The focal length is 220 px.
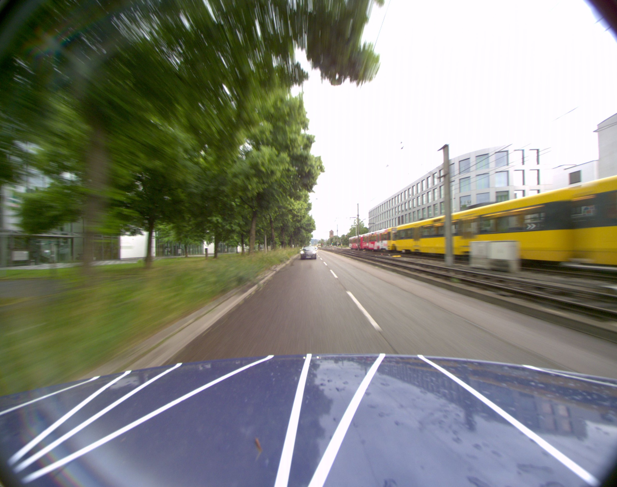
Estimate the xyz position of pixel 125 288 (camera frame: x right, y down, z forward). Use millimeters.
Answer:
(-3779, 874, 4446)

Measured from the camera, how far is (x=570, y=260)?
8.39 meters

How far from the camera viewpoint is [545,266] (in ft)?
31.4

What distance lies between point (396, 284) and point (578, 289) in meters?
5.24

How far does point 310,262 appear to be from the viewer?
19.5 meters

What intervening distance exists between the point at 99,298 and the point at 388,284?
8.27 meters

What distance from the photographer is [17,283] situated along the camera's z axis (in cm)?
1100

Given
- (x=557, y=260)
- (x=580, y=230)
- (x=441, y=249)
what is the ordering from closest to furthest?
1. (x=580, y=230)
2. (x=557, y=260)
3. (x=441, y=249)

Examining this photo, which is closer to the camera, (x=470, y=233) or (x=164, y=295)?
(x=164, y=295)

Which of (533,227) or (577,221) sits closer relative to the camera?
(577,221)

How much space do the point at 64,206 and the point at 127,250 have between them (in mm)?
31412

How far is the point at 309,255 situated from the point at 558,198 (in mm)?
17239

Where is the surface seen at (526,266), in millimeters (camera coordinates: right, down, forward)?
(10698, 1024, 10702)

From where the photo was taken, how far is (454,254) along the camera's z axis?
610 inches

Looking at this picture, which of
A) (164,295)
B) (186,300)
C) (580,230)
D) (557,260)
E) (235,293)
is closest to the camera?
(186,300)

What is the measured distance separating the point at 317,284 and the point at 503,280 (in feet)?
24.0

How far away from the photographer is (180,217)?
48.4 feet

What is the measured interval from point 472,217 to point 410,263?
4.69 meters

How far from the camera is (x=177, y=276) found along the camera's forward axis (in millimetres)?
5604

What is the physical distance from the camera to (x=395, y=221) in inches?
2841

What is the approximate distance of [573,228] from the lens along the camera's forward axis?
8.26m

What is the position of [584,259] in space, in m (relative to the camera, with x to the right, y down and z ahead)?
(10.07, 0.48, 7.94)

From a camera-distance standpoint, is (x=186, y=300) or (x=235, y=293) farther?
(x=235, y=293)
